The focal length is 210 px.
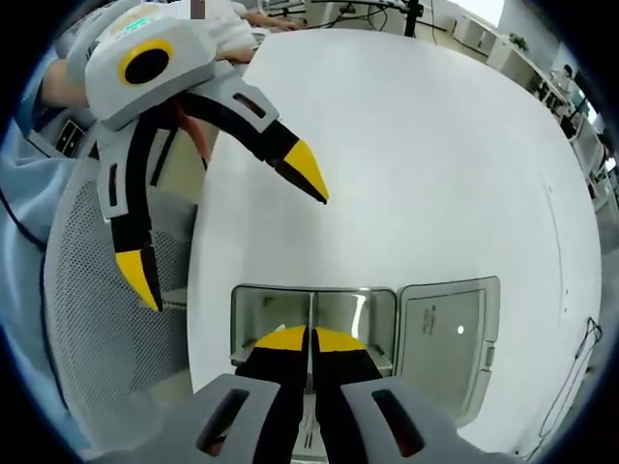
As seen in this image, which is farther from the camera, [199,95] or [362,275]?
[362,275]

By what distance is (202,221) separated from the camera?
0.670 feet

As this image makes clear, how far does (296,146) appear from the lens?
0.125 metres

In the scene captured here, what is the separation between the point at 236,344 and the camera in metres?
0.128

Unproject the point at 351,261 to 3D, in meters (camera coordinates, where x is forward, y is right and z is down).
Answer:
(0.178, 0.037, 0.022)

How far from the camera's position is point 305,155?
5.09 inches

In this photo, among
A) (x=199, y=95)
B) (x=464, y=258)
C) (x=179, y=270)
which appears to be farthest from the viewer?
(x=179, y=270)

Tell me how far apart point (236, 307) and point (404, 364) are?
13.7 cm

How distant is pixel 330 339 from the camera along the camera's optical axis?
91 mm

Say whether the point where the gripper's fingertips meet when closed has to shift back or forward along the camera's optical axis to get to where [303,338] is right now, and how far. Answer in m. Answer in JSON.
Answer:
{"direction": "back", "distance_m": 0.034}

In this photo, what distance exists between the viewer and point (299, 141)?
0.126 metres

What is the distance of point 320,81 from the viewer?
249 millimetres

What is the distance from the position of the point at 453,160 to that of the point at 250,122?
9.08 inches

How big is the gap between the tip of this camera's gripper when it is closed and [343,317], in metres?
0.048

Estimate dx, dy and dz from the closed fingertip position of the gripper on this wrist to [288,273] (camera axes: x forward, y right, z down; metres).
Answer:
(0.056, -0.023, -0.029)

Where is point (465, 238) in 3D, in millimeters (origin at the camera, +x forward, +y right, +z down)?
(171, 164, 2)

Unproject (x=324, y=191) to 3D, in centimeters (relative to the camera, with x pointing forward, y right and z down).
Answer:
(14.4, 1.0, -3.2)

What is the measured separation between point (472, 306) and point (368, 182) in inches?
6.28

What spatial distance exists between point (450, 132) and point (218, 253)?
329 mm

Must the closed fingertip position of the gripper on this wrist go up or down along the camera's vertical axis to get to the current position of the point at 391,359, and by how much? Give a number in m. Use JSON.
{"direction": "down", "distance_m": 0.026}

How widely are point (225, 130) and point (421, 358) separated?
0.230 metres

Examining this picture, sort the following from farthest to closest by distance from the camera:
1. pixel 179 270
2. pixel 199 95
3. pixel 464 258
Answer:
pixel 179 270 → pixel 464 258 → pixel 199 95

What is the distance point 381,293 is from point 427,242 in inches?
3.40

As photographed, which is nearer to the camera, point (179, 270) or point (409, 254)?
point (409, 254)

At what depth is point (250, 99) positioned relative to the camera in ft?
0.358

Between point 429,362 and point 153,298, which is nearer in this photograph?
point 153,298

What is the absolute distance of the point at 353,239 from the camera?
183mm
